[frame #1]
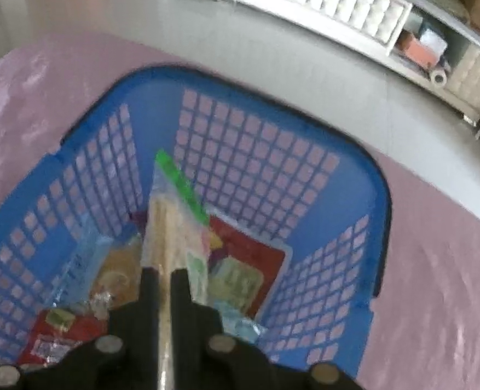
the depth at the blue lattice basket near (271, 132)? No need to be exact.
212mm
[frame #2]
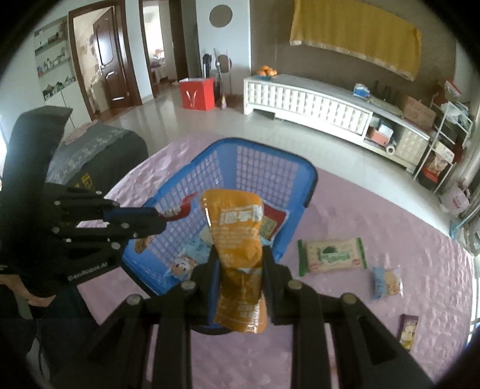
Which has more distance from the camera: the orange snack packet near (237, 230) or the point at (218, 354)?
The point at (218, 354)
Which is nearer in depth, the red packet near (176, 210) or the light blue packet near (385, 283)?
The red packet
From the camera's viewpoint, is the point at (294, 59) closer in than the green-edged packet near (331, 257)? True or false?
False
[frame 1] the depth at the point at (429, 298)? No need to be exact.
304mm
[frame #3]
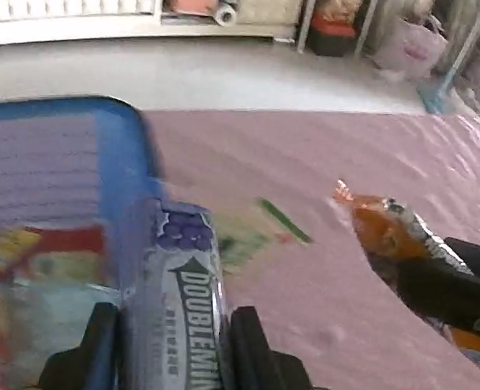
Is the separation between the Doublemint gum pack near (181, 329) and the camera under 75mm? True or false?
False
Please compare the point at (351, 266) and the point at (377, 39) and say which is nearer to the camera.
The point at (351, 266)
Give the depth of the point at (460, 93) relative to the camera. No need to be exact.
1831mm
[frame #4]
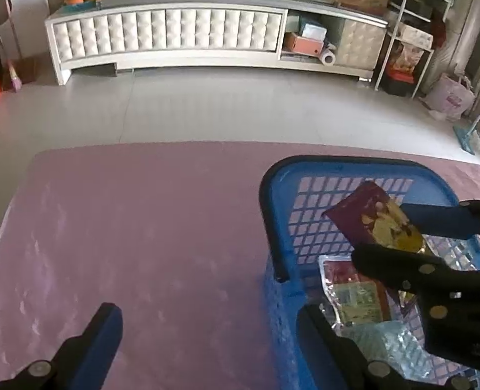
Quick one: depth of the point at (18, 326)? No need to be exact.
214mm
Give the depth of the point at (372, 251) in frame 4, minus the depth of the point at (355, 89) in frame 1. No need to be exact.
-1098mm
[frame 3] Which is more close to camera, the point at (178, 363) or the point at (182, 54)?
The point at (178, 363)
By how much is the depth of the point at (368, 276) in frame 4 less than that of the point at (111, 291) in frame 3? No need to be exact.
154mm
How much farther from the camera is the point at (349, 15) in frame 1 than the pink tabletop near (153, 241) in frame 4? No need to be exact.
941mm
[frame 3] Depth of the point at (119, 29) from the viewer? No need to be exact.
1514mm
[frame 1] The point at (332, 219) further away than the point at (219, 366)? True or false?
True
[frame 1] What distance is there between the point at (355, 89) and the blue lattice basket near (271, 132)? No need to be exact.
1181mm
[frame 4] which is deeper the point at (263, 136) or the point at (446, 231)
The point at (263, 136)
